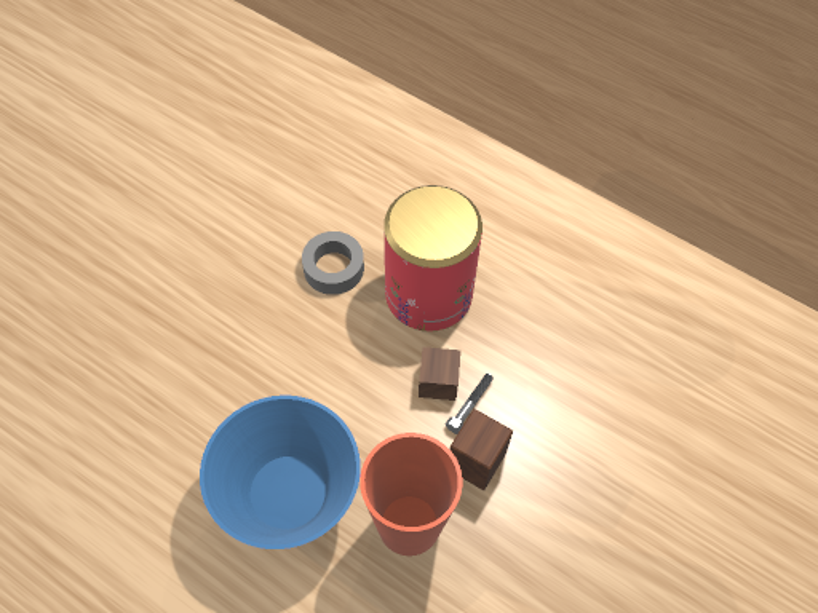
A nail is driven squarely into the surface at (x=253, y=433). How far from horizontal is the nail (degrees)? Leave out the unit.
26
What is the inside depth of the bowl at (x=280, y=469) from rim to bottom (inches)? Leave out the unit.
2
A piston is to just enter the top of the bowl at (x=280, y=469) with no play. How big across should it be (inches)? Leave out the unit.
4
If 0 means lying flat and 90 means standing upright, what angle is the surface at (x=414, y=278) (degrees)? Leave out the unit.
90
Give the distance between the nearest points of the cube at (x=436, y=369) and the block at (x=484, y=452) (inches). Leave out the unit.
1
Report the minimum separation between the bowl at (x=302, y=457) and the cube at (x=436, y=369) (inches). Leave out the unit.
3
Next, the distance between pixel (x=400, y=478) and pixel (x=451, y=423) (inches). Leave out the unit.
3
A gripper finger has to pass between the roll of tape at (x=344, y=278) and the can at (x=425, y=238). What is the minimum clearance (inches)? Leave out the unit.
1
